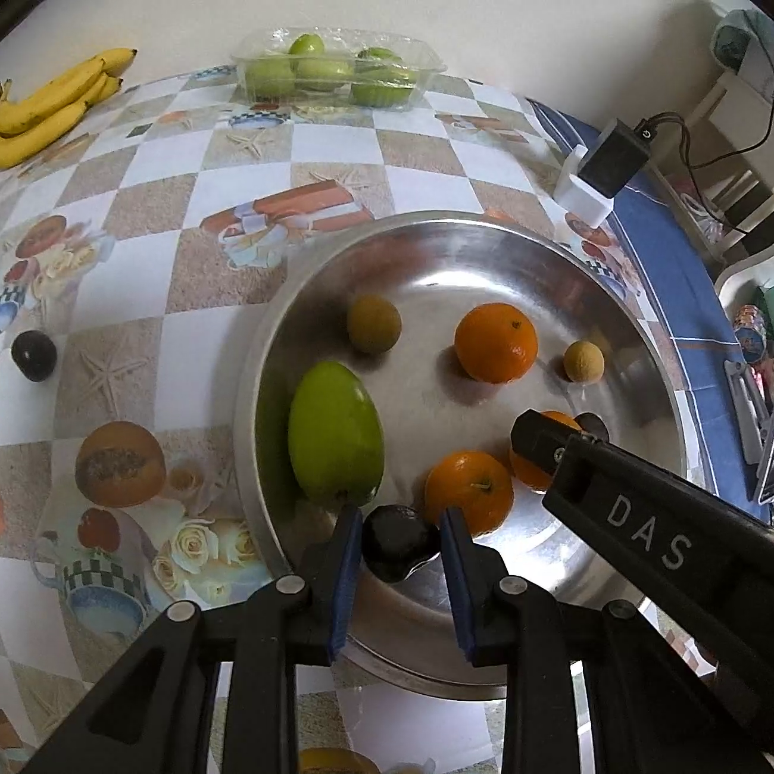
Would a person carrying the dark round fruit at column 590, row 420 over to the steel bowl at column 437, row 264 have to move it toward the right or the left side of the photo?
left
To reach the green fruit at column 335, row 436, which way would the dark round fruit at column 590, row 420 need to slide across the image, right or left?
left
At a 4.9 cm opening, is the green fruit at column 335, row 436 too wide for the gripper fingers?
no
